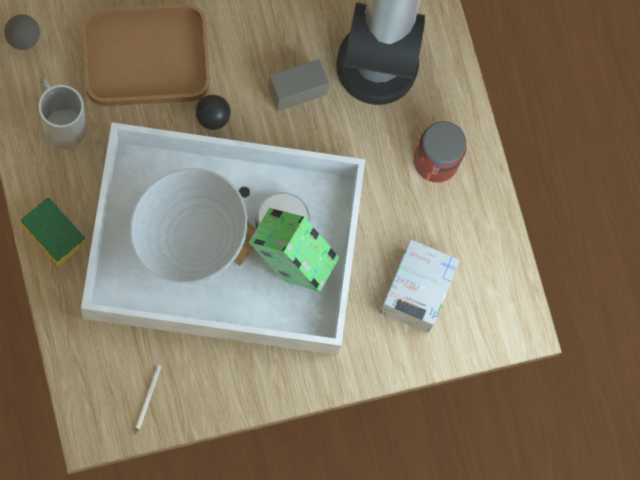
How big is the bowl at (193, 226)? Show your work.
True size ≈ 17.9 cm
Edge pixels: (130, 226), (246, 226)
Apparent size = 246 − 130 = 116 px
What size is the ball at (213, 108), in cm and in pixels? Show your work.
True size ≈ 5.5 cm
Edge pixels: (213, 94), (213, 129)
Apparent size = 129 − 94 = 35 px
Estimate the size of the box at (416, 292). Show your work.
True size ≈ 12.4 cm
Edge pixels: (404, 323), (434, 250)
Apparent size = √((434 − 404)² + (323 − 250)²) = 79 px
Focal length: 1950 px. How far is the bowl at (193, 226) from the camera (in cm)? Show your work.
Depth = focal length × true size ÷ apparent size = 1950 × 17.9 ÷ 116 = 300.9 cm
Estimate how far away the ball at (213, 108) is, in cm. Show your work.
Depth = focal length × true size ÷ apparent size = 1950 × 5.5 ÷ 35 = 306.4 cm
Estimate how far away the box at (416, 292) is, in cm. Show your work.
Depth = focal length × true size ÷ apparent size = 1950 × 12.4 ÷ 79 = 306.1 cm
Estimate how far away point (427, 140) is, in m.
3.041
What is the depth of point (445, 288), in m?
3.024
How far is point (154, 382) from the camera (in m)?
3.014
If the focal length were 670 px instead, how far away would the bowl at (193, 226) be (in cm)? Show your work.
Depth = focal length × true size ÷ apparent size = 670 × 17.9 ÷ 116 = 103.4 cm
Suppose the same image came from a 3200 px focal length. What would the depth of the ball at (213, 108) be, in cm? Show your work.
Depth = focal length × true size ÷ apparent size = 3200 × 5.5 ÷ 35 = 502.9 cm
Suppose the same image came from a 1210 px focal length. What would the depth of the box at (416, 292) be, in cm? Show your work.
Depth = focal length × true size ÷ apparent size = 1210 × 12.4 ÷ 79 = 189.9 cm
